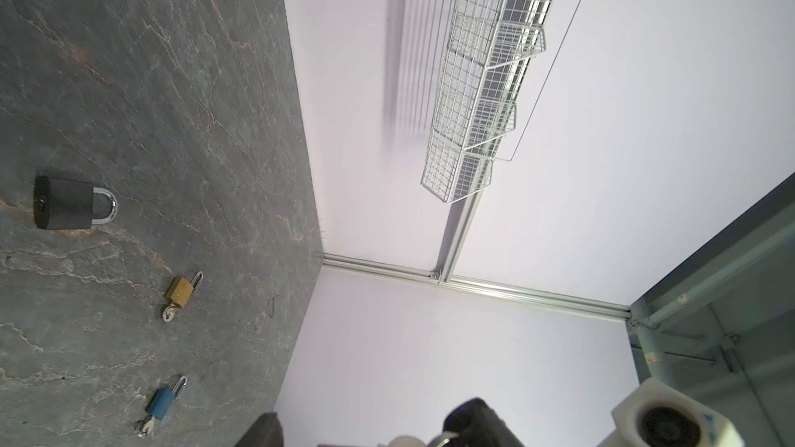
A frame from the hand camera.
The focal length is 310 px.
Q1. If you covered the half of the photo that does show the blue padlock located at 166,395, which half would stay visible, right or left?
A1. right

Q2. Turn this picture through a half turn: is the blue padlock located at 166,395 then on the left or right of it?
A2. right

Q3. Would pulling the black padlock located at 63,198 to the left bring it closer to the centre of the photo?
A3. no

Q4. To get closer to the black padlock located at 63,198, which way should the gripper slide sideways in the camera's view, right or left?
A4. left

